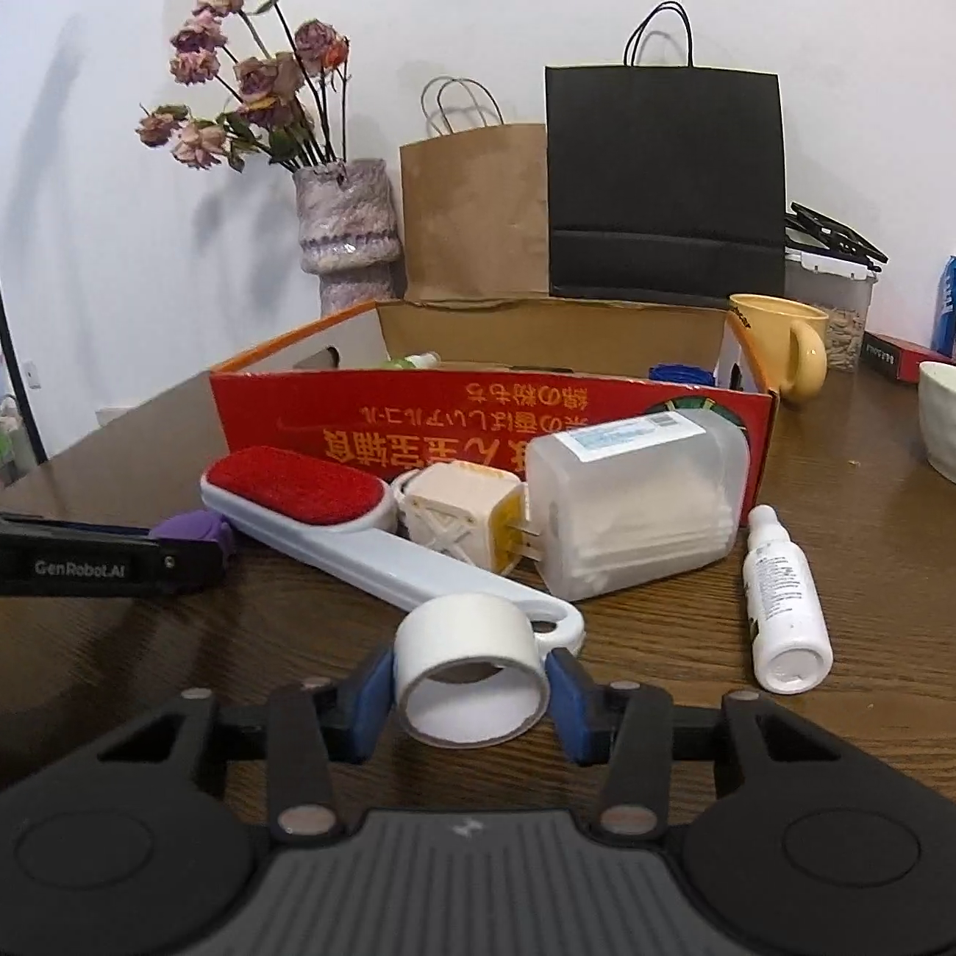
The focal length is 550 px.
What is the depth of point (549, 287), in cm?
56.5
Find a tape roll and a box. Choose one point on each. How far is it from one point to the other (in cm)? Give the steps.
Tape roll: at (471, 679), depth ≈ 14.8 cm
Box: at (496, 386), depth ≈ 25.4 cm
Difference in the image plane ≈ 11.0 cm
Depth difference = 25.4 - 14.8 = 10.6 cm
Total distance = sqrt(difference in the image plane^2 + depth difference^2) = sqrt(11.0^2 + 10.6^2) = 15.3 cm
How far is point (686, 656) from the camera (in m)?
0.189
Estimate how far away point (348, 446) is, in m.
0.301
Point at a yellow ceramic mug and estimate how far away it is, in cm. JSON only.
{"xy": [785, 330], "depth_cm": 37.7}
